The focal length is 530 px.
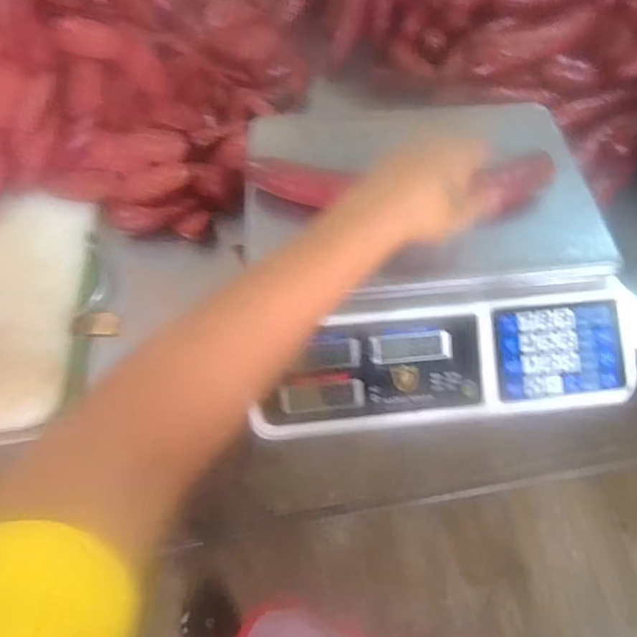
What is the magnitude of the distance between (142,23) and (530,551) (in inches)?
48.55

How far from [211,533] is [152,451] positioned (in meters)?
1.040

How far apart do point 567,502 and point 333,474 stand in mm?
545

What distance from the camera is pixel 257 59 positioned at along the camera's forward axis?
2.353ft

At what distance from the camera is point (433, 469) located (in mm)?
1257

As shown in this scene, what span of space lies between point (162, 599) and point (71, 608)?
3.543 ft

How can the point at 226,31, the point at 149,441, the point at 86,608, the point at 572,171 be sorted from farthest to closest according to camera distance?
the point at 226,31 > the point at 572,171 > the point at 149,441 > the point at 86,608

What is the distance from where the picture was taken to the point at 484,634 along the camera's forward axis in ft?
3.776

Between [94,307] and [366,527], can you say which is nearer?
[94,307]

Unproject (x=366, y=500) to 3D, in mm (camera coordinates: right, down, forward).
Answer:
(120, 408, 1266)

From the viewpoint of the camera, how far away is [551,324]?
1.436ft

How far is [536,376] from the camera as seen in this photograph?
17.34 inches

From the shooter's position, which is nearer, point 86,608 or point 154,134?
point 86,608

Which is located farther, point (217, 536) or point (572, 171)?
point (217, 536)

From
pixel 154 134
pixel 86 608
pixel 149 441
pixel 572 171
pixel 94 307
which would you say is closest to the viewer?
pixel 86 608

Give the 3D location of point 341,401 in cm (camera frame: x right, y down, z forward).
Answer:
(2.2, 6.6, 44.6)

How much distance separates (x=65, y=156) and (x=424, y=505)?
40.11 inches

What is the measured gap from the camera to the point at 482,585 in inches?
46.55

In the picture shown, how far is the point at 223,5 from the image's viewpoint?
0.708 meters

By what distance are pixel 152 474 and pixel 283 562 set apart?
108.5 cm

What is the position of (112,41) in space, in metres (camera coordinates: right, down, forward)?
(-0.226, -0.311, 0.603)

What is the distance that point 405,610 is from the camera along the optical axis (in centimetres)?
120.7

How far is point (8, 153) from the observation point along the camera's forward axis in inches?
23.96
